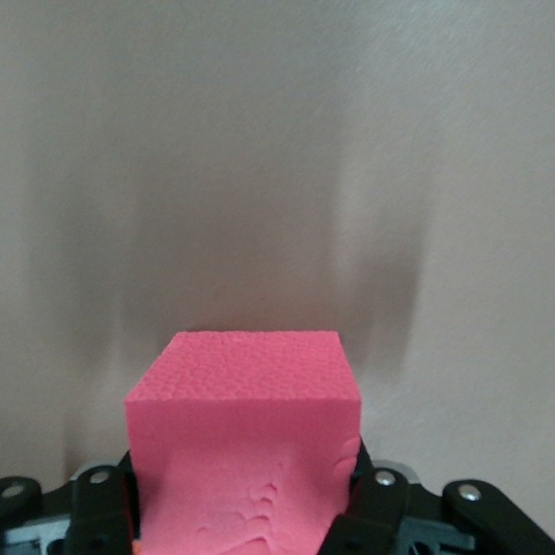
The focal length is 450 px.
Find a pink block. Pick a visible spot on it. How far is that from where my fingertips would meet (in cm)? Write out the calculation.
Where the fingertips would meet: at (253, 451), depth ≈ 16.4 cm
Pink block: at (243, 419), depth ≈ 10.9 cm
Ahead = object depth − fingertip depth = 10.9 − 16.4 = -5.5 cm
Right of the fingertips ≈ 0.1 cm
Down from the fingertips ≈ -2.9 cm
Straight-line distance = √(ahead² + right² + down²) = √((-5.5)² + 0.1² + (-2.9)²) = 6.2 cm
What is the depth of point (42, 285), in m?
0.170
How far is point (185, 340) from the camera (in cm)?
15.7
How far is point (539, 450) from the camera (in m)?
0.174
